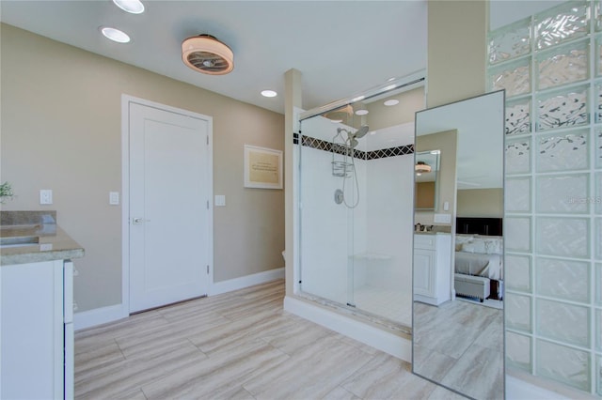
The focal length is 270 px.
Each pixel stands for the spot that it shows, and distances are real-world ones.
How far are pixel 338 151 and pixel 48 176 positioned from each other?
273cm

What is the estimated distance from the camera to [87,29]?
2.06 meters

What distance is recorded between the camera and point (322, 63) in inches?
101

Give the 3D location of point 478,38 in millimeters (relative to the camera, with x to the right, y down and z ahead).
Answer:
(1023, -936, 1532)

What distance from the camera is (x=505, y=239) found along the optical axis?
149cm

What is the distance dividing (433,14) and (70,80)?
288 cm

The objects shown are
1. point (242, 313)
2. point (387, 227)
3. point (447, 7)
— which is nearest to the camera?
point (447, 7)

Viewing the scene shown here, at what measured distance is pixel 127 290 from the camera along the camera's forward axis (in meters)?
2.56

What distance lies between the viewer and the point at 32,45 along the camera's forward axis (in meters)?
2.11

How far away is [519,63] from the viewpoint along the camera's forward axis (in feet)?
4.88

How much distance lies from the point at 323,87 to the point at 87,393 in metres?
3.27

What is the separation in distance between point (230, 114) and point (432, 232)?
2.73 metres

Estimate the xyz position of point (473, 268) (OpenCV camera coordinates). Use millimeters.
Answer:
(995, 393, 1531)

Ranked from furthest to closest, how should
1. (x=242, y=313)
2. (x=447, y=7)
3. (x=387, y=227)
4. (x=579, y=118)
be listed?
(x=387, y=227) > (x=242, y=313) > (x=447, y=7) > (x=579, y=118)

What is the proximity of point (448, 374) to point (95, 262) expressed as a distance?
2874 mm

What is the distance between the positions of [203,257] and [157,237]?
570 millimetres

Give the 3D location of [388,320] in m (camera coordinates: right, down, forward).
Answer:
(0.67, 0.92, 2.02)

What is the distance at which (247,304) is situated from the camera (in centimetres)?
288

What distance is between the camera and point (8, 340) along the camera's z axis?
892mm

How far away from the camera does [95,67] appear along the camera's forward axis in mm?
2393

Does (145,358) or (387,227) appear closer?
(145,358)

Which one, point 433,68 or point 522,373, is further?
point 433,68

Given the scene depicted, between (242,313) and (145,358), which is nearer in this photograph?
(145,358)
